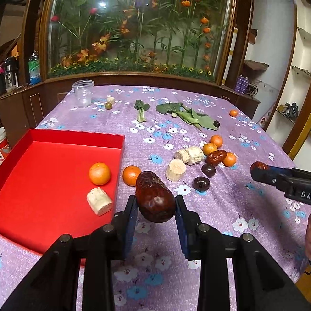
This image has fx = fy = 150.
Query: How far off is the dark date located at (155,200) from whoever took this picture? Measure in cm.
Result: 9.8
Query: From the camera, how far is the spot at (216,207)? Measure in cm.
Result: 21.7
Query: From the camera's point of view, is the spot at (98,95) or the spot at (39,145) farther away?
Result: spot at (98,95)
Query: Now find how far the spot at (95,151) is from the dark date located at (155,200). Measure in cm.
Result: 21.9
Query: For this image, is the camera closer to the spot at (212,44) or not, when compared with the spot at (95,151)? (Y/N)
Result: N
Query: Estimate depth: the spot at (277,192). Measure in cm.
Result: 25.5
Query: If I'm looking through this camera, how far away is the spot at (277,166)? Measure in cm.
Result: 34.2
